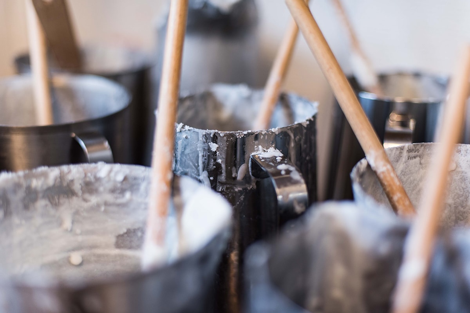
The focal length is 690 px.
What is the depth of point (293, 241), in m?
0.41
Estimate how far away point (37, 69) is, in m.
0.64
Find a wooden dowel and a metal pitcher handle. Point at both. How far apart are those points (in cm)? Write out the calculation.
Wooden dowel: at (277, 77), depth: about 57.5 cm
Metal pitcher handle: at (279, 190), depth: about 44.1 cm
Difference in the image plane: about 8.8 cm
Depth difference = 57.5 - 44.1 = 13.4 cm
Total distance = sqrt(difference in the image plane^2 + depth difference^2) = sqrt(8.8^2 + 13.4^2) = 16.0 cm
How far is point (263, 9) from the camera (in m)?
0.73
